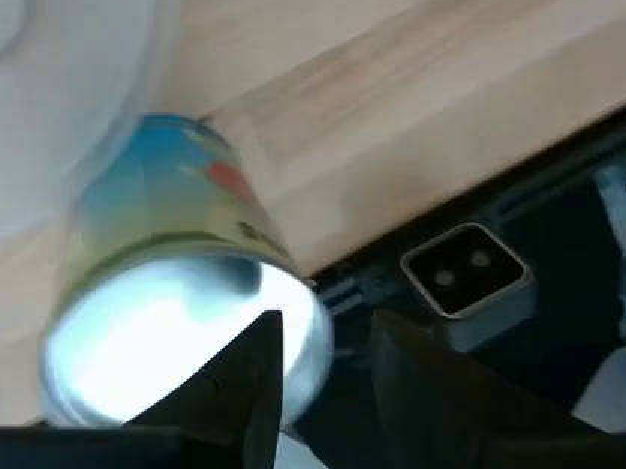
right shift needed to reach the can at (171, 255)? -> no
